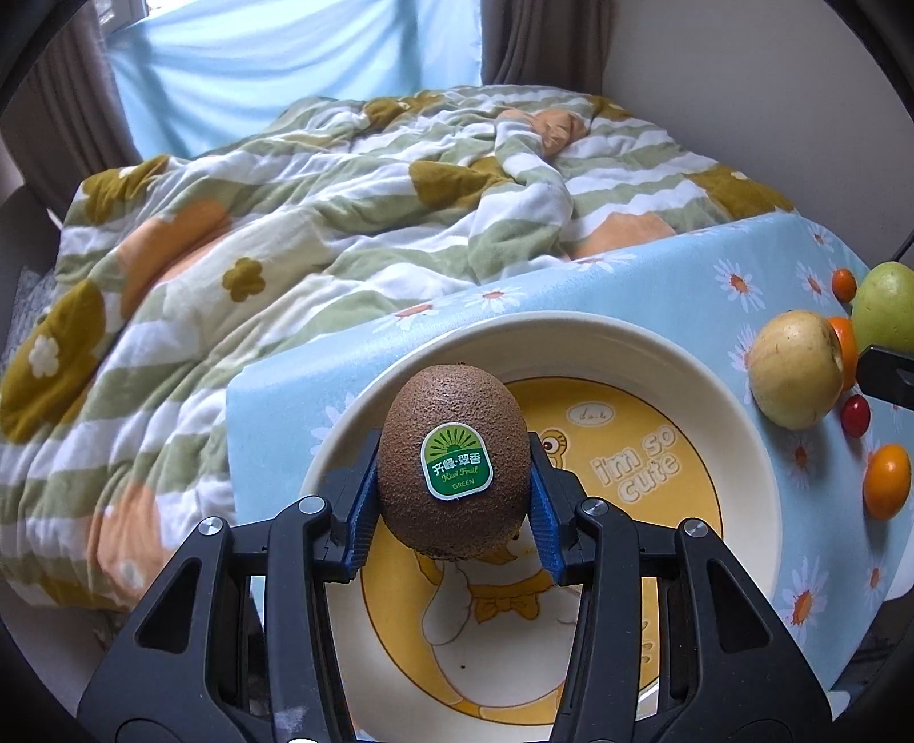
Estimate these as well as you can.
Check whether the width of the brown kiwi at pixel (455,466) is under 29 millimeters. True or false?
False.
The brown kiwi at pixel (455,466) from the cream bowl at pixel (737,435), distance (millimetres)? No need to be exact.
130 millimeters.
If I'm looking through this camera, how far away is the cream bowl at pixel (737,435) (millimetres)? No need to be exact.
116 millimeters.
